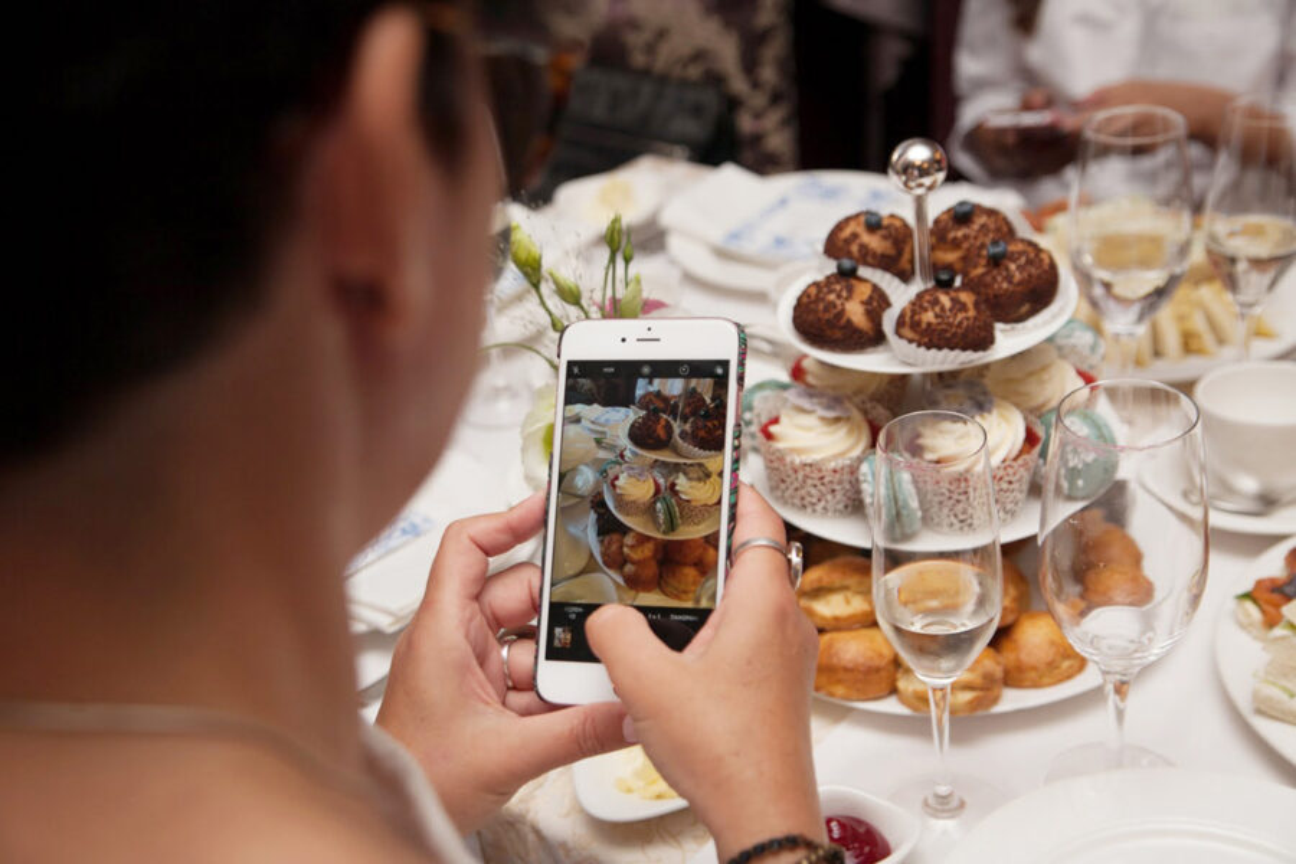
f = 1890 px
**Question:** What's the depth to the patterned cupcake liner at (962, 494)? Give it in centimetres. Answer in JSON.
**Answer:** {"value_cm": 77.1}

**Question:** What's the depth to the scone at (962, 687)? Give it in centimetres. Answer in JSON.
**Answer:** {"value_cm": 87.0}

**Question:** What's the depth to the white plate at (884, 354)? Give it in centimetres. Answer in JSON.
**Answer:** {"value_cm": 94.0}

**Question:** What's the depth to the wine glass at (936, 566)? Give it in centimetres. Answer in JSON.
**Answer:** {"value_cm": 80.3}

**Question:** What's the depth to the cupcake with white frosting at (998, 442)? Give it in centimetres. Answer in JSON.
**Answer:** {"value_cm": 91.8}

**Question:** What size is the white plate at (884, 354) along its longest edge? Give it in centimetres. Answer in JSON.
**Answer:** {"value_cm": 14.1}

